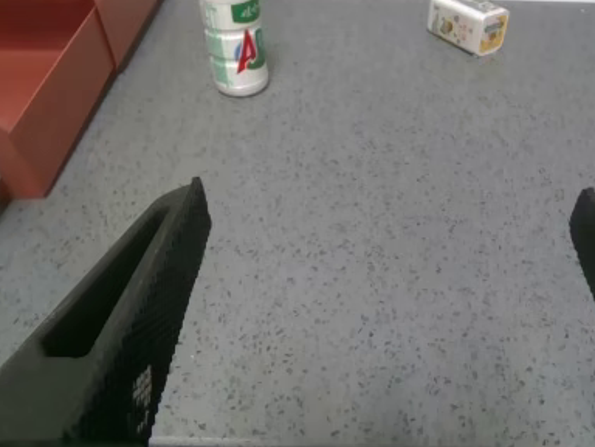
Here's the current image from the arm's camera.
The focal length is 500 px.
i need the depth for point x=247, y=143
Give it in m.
0.422
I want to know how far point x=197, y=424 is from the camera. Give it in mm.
261
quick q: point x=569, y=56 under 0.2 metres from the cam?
no
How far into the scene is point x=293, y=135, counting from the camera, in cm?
42.6
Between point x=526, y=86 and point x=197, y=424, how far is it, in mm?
410
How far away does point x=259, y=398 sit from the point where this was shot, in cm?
26.8
